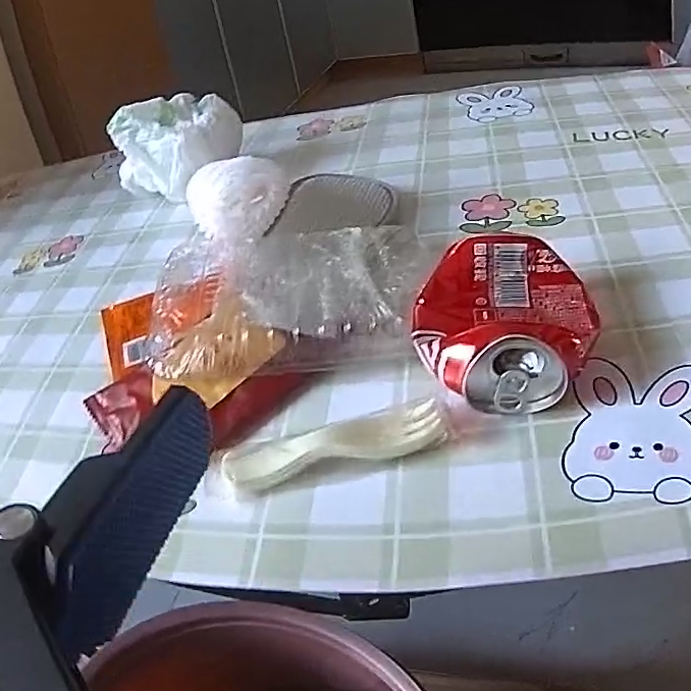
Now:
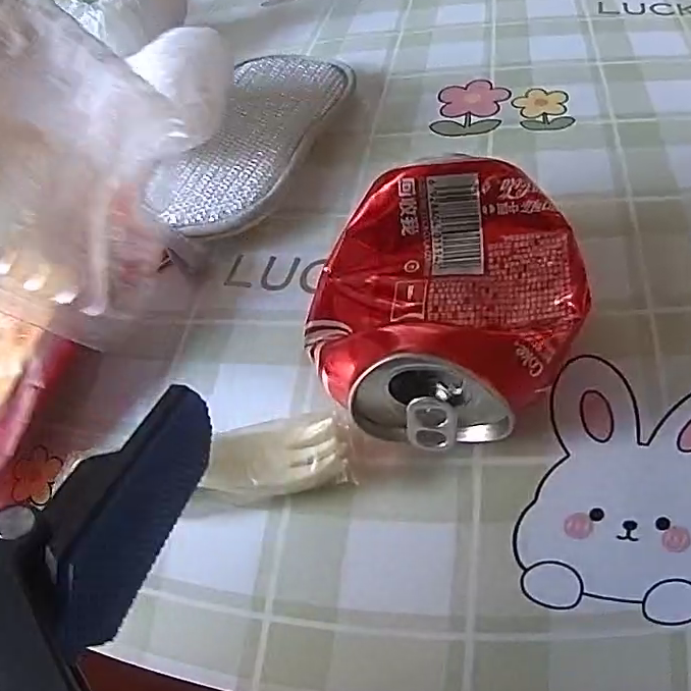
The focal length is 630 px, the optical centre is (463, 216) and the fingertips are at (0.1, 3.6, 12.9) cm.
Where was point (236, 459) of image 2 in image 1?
[364, 434]
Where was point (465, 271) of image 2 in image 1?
[517, 305]
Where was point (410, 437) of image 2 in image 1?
[495, 403]
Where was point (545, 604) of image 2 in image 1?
[590, 500]
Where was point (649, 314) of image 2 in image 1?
[632, 331]
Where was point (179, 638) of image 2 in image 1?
[328, 562]
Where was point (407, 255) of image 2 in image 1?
[477, 294]
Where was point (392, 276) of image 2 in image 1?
[469, 307]
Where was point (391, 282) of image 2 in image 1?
[469, 310]
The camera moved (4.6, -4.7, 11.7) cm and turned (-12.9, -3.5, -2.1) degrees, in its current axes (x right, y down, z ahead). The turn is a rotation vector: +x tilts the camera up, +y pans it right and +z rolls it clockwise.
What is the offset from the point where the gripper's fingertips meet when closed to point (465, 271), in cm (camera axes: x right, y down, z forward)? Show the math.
Match in image 1: (517, 305)
Lens distortion: small
Without the rotation = (517, 305) rotated by (12.9, 3.5, 2.1) degrees = (555, 165)
Shift in y = 165 - 271 = -106 px
Pixels from centre = 165 - 216 = -51 px
Depth = (focal length * move down - pixels from centre * move ahead) / shift = (630 * (-4.7) - (-51) * 11.7) / (-106) = (-2961 - (-596.7)) / (-106) = -2364.3 / (-106) = 22.3 cm
Right of the camera = (x - centre x) * depth / focal length = (465 - 463) * 22.3 / 630 = 0.1 cm
Down from the camera = (y - centre y) * depth / focal length = (271 - 216) * 22.3 / 630 = 1.9 cm
Offset = (right, down, depth) - fingertips = (0.1, 1.9, 22.3) - (0.1, 3.6, 12.9) = (0.0, -1.7, 9.4) cm
Between the fingers? no
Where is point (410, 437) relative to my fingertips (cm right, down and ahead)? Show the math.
Match in image 1: (495, 403)
Lens distortion: small
Without the rotation = (495, 403) rotated by (12.9, 3.5, 2.1) degrees = (528, 258)
Shift in y = 258 - 437 = -179 px
Pixels from centre = 258 - 216 = 42 px
Depth = (focal length * move down - pixels from centre * move ahead) / shift = (630 * (-4.7) - 42 * 11.7) / (-179) = (-2961 - 491.4) / (-179) = -3452.4 / (-179) = 19.3 cm
Right of the camera: about -1.7 cm
Down from the camera: about 7.1 cm
Offset = (right, down, depth) - fingertips = (-1.7, 7.1, 19.3) - (0.1, 3.6, 12.9) = (-1.8, 3.5, 6.4) cm
Between the fingers? no
